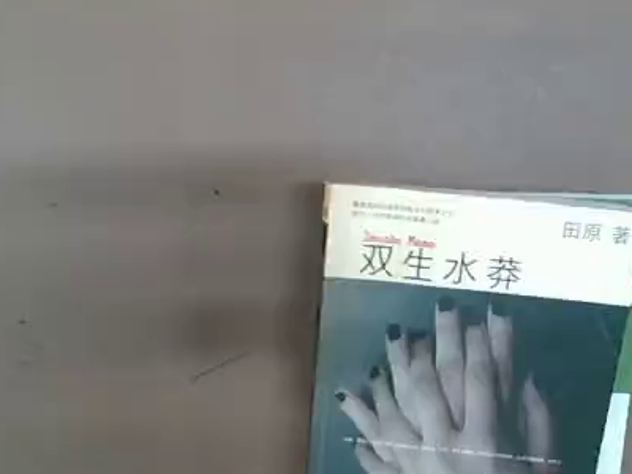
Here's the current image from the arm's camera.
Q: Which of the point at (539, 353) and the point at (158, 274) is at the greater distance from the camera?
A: The point at (158, 274)
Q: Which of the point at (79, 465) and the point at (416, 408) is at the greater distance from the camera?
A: The point at (79, 465)
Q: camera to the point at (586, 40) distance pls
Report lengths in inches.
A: Roughly 14.0 in
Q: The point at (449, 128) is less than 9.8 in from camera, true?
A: No
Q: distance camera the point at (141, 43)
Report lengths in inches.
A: Roughly 14.6 in
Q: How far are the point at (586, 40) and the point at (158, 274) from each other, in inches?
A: Roughly 11.6 in
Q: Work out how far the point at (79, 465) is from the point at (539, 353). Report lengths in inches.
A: Roughly 12.2 in
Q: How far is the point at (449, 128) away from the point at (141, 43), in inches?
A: Roughly 7.5 in
